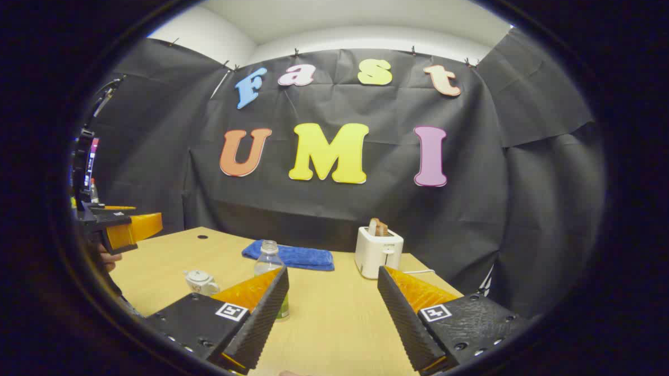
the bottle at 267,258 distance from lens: 27.5 centimetres.
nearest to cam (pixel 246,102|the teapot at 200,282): The teapot at 200,282.
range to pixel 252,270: 49.2 centimetres.
